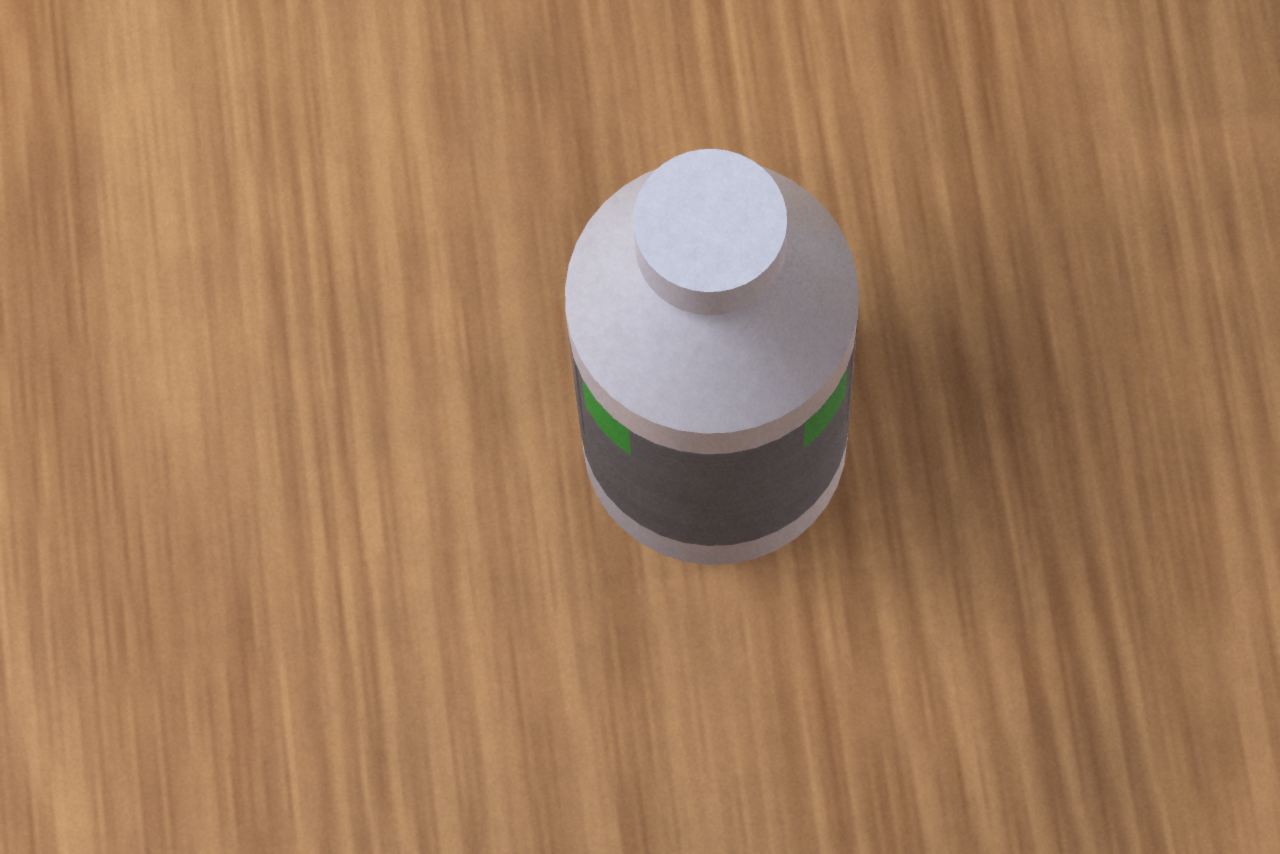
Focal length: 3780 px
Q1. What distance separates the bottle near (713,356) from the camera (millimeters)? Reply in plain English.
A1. Relative to the camera, the bottle near (713,356) sits at a depth of 753 millimeters.

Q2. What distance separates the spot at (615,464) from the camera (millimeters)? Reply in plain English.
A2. Relative to the camera, the spot at (615,464) sits at a depth of 812 millimeters.

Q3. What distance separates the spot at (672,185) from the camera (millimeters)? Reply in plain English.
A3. Relative to the camera, the spot at (672,185) sits at a depth of 739 millimeters.

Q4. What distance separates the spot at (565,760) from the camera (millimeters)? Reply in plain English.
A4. Relative to the camera, the spot at (565,760) sits at a depth of 841 millimeters.

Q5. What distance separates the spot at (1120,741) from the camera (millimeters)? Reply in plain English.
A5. Relative to the camera, the spot at (1120,741) sits at a depth of 839 millimeters.

